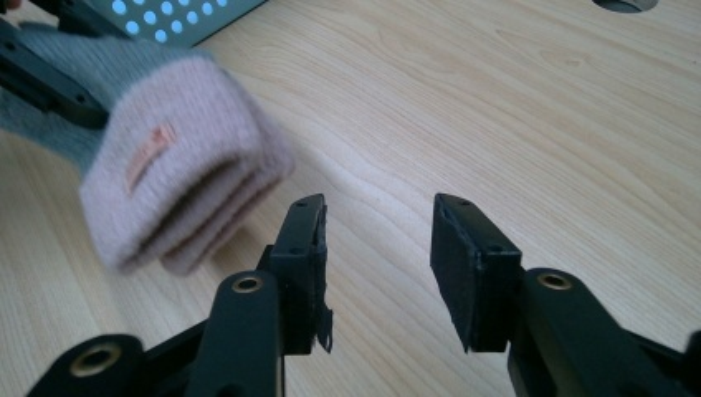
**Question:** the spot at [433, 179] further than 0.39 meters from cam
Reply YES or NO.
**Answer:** NO.

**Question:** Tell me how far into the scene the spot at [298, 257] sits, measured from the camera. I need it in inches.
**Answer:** 2.8 inches.

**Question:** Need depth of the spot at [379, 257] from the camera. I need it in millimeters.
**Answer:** 193 millimeters.

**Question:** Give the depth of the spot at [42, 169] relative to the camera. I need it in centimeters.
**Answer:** 25.0 centimeters.

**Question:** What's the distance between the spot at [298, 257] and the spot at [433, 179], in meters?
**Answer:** 0.158 meters.

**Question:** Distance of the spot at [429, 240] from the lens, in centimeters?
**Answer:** 19.6 centimeters.

